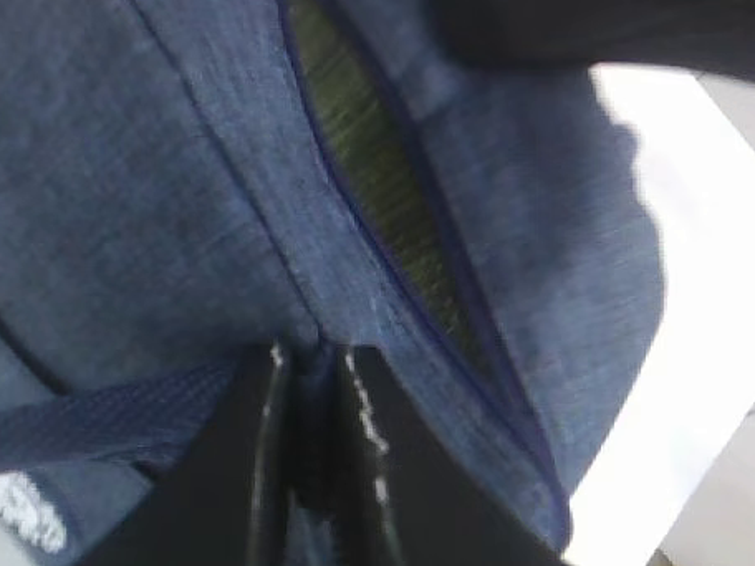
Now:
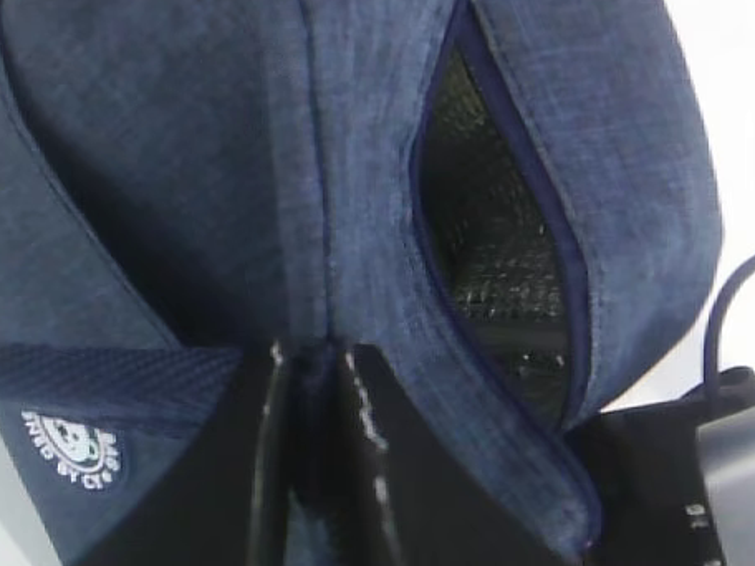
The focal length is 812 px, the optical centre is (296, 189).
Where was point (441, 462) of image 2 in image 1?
on the gripper
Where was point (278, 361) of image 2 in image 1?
on the gripper
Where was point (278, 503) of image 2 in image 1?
on the gripper
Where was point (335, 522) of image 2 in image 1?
on the gripper
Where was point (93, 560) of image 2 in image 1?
on the gripper
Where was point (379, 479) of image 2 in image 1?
on the gripper
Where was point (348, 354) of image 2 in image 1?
on the gripper
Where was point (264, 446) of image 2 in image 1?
on the gripper
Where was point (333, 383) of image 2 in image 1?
on the gripper
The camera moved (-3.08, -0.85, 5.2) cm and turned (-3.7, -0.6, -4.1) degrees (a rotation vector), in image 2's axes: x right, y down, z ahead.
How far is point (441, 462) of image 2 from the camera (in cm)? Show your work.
Same point in image 1: it moves with the camera, so can't triangulate
Depth ≈ 8.5 cm
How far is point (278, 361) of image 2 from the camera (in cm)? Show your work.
Same point in image 1: it moves with the camera, so can't triangulate
Depth ≈ 10.7 cm
